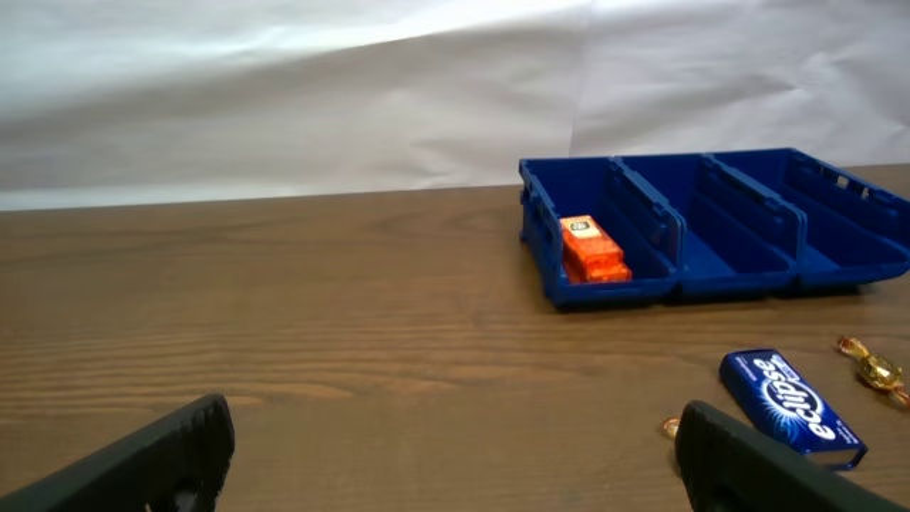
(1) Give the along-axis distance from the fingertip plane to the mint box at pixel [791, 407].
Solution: 5.8 inches
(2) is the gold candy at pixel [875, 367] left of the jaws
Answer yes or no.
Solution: no
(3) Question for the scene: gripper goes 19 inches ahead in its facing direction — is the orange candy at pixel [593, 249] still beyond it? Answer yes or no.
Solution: no
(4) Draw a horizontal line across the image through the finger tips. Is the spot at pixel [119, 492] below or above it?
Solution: below
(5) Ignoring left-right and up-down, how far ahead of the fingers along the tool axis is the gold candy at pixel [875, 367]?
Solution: 7.6 inches
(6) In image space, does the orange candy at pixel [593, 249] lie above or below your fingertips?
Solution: above
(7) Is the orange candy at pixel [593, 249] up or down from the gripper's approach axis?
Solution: down
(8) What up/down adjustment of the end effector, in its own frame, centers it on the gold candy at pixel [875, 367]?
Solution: down: 5.2 inches
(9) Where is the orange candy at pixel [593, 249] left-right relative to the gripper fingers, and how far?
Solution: right: 4.3 inches
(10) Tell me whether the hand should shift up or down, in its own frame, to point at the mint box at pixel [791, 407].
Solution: down
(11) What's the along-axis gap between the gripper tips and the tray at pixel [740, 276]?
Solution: 10.6 inches
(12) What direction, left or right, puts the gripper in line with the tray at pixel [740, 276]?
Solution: right
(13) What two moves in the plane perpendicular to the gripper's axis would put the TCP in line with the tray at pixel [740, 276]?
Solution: right: 8.8 inches / down: 4.2 inches
